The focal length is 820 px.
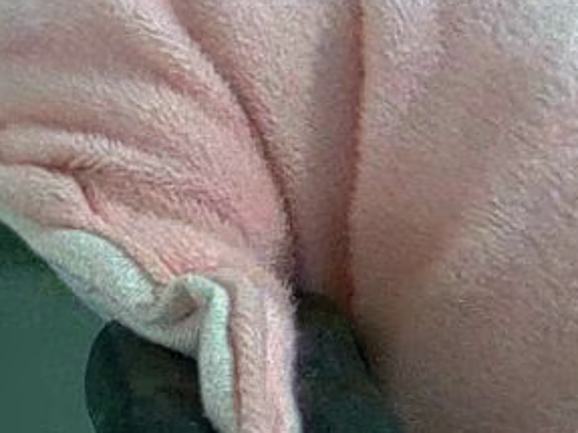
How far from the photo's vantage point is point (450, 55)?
9.3 centimetres

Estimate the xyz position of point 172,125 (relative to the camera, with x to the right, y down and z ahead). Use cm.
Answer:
(-1.3, -1.0, 8.9)

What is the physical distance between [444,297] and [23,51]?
54 mm

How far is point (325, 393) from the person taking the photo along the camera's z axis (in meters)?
0.075

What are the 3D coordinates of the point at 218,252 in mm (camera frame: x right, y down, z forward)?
(-7, 4, 86)

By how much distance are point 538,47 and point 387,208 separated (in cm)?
2.2

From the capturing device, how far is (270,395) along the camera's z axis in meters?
0.070

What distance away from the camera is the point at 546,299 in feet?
0.261

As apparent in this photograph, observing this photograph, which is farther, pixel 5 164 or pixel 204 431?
pixel 5 164

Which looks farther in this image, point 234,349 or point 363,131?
point 363,131

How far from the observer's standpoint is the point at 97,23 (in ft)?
0.298

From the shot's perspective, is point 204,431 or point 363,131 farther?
point 363,131

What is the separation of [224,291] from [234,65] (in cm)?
2.8

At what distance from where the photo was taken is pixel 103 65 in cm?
9.0

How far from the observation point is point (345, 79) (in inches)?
3.80

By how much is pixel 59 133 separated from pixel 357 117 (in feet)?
0.111

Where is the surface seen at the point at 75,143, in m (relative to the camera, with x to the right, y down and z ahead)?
(-0.023, -0.008, 0.088)

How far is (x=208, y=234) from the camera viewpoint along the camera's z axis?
8.7 centimetres

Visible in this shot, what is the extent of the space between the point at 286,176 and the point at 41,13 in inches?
1.32

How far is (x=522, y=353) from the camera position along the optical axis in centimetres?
8.0
